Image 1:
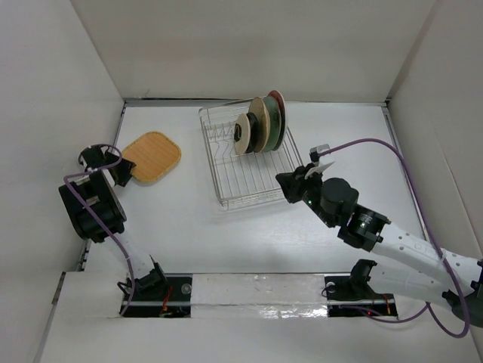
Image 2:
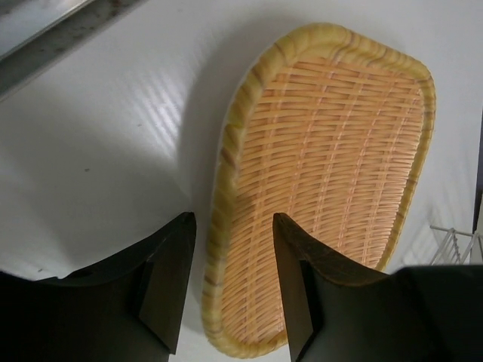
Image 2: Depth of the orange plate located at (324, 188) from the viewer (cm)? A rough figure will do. Its depth is about 19 cm.
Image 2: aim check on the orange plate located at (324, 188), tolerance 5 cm nope
